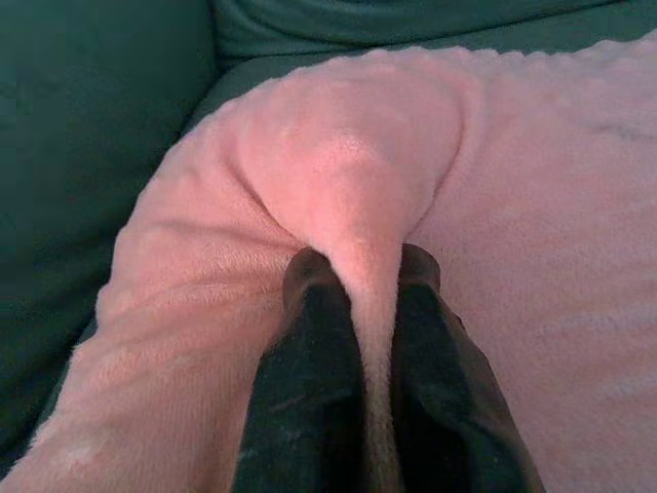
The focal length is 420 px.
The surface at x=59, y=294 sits 0.170 m from the camera.
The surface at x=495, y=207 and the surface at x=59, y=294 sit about 0.170 m from each other.
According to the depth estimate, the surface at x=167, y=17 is 0.293 m from the camera.
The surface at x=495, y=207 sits 0.117 m from the camera.
